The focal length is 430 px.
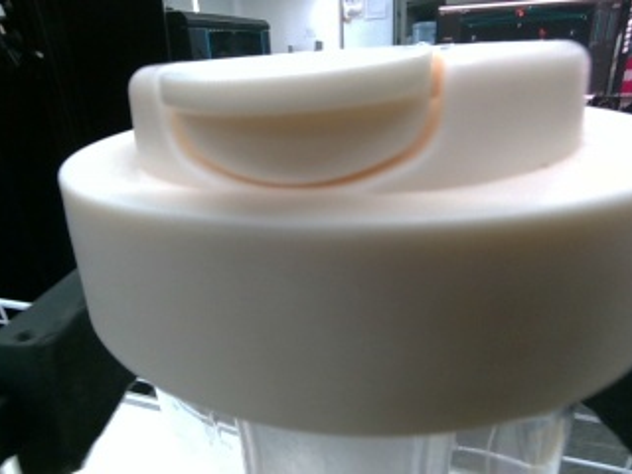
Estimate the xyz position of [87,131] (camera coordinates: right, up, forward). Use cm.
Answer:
(-66.6, 30.8, 123.0)

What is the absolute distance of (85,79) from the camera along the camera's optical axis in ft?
3.900

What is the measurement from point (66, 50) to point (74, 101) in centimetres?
13.4

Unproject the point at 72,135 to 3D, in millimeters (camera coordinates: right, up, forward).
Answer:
(-695, 290, 1198)

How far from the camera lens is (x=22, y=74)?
109.8 centimetres

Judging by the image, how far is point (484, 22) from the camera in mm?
1685

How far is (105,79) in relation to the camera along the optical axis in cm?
115.8

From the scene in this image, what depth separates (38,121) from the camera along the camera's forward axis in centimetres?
114.7

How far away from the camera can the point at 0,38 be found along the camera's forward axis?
1.042 metres

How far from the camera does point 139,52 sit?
1080 millimetres

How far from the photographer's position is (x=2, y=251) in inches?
45.44

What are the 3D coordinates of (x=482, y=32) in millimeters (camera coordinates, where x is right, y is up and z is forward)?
(657, 807, 1700)

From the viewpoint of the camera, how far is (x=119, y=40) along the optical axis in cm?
109.4

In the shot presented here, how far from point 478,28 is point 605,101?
0.548 metres
